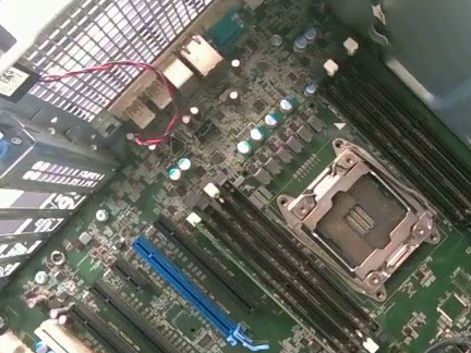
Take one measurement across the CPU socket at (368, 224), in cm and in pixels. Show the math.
True span ~ 8.4 cm
Edge pixels: (317, 176), (404, 259)
Span in pixels = sqrt((404 - 317)**2 + (259 - 176)**2) = 120 px
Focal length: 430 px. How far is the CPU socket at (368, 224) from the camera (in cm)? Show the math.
Depth = focal length * true span / span in pixels = 430 * 8.4 / 120 = 30.1 cm
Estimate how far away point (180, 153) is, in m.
0.299
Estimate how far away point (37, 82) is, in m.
0.186
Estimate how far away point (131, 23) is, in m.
0.213
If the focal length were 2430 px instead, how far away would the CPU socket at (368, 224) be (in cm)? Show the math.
Depth = focal length * true span / span in pixels = 2430 * 8.4 / 120 = 170.1 cm
